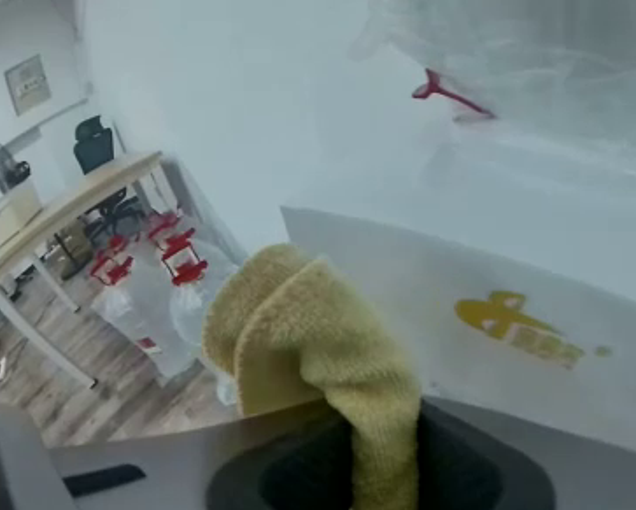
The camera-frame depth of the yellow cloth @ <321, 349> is 0.085 m.
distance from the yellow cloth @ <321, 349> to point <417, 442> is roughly 0.051 m
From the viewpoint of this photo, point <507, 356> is 0.101 m away.
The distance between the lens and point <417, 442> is 0.078 m.
